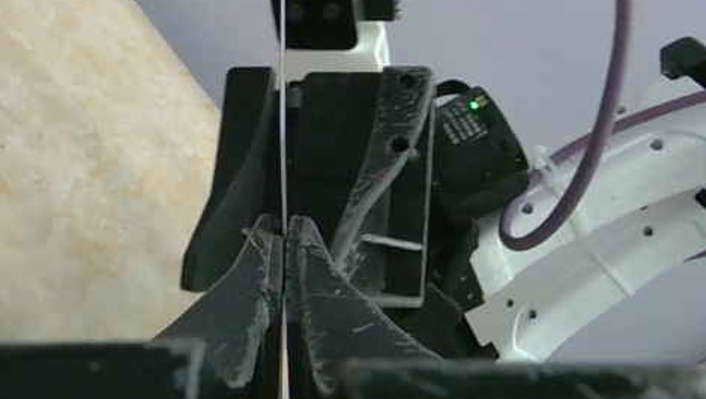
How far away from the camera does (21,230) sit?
0.39m

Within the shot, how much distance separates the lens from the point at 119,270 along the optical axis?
1.482 feet

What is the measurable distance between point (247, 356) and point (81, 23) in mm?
655

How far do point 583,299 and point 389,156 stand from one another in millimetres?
296

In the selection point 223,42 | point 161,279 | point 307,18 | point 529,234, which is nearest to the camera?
point 307,18

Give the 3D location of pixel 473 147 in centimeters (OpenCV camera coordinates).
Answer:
(6.4, -2.8, 35.6)

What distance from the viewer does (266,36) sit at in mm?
853

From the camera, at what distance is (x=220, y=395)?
0.140 feet

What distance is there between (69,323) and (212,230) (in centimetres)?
20.8

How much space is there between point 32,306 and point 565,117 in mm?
641

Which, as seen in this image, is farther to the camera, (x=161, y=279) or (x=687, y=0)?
(x=687, y=0)

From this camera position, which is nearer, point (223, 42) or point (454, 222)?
point (454, 222)

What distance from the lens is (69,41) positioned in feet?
1.94

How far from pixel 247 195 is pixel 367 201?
0.167 feet

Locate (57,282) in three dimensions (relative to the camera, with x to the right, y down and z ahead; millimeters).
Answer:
(-185, 53, 395)

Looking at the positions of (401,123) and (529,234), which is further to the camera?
(529,234)

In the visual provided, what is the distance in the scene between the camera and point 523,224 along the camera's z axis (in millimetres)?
409

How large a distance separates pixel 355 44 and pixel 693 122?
231mm

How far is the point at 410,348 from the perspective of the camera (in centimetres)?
8.2

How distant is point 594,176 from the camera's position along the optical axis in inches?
16.03

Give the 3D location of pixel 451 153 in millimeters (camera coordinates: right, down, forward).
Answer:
(52, -25, 355)

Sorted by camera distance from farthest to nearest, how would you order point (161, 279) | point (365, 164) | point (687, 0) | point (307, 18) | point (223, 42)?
1. point (223, 42)
2. point (687, 0)
3. point (161, 279)
4. point (307, 18)
5. point (365, 164)

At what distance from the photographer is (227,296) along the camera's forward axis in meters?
0.10
